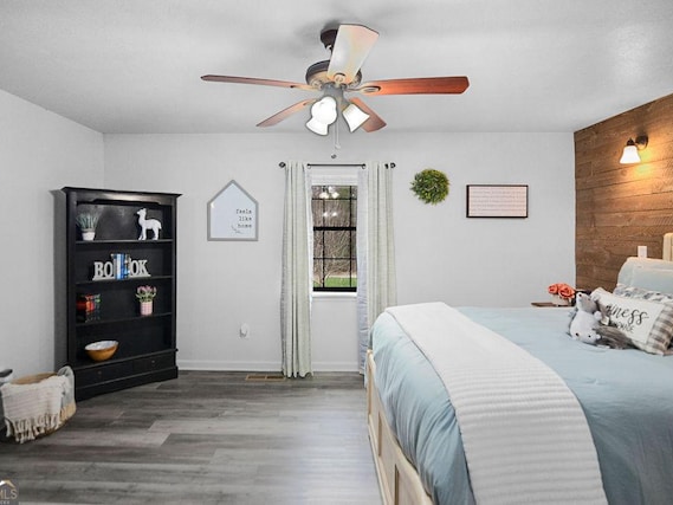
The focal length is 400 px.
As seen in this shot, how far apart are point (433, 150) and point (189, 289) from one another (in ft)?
9.63

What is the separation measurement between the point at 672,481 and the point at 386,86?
1949mm

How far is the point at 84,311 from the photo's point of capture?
3.52 meters

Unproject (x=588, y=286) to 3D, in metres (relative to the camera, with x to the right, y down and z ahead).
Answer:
(2.47, 0.34, 4.06)

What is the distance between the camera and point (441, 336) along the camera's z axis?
207cm

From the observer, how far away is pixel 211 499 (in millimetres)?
2138

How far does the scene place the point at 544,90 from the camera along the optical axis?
9.85ft

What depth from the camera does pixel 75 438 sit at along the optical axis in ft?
9.02

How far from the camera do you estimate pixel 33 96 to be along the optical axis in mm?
2994

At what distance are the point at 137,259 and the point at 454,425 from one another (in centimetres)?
365

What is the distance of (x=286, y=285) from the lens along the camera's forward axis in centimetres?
410

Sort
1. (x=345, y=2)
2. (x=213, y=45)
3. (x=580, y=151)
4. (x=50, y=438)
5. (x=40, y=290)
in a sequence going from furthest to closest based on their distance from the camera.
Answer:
(x=580, y=151) > (x=40, y=290) > (x=50, y=438) > (x=213, y=45) > (x=345, y=2)

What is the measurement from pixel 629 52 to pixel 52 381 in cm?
428

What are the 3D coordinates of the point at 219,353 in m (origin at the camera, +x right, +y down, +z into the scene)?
(-1.25, 1.07, 4.23)

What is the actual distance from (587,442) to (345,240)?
3.41 m

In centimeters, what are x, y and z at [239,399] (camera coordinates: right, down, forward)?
(-85, 128, 347)

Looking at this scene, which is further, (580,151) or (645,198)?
(580,151)

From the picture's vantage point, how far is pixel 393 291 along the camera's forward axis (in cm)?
414

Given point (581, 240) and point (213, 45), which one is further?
point (581, 240)

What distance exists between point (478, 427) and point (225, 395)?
279 cm

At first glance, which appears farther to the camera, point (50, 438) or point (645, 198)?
point (645, 198)

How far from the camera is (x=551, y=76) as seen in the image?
275cm

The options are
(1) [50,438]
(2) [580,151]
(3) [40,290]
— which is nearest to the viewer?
(1) [50,438]
